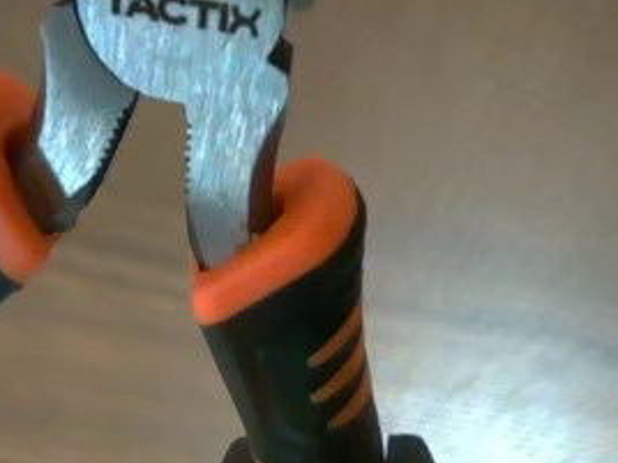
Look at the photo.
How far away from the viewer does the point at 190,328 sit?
24.8 cm
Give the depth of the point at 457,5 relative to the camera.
21.9 cm
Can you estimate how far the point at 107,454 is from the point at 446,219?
14.1 cm
